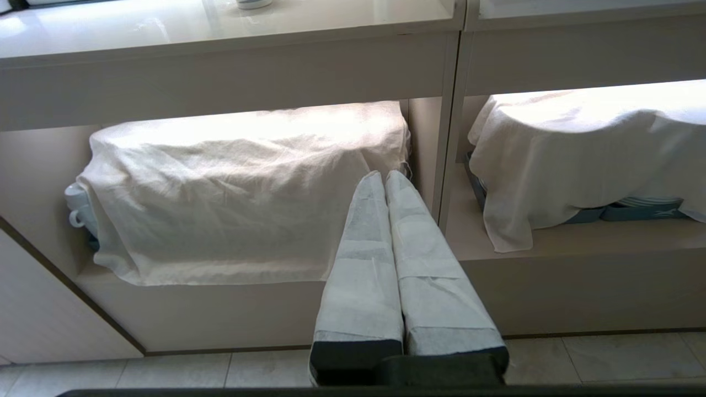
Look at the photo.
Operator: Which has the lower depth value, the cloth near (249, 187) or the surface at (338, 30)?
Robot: the surface at (338, 30)
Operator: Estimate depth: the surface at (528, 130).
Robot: 27.9 inches
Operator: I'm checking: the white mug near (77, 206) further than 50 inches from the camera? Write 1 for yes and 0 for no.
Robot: 0
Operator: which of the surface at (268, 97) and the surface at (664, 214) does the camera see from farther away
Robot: the surface at (664, 214)
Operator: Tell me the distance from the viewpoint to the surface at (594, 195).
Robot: 30.0 inches
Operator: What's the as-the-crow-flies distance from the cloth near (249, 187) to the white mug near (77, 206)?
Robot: 15.2 inches
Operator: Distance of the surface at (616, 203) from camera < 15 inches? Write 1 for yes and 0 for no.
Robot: 0
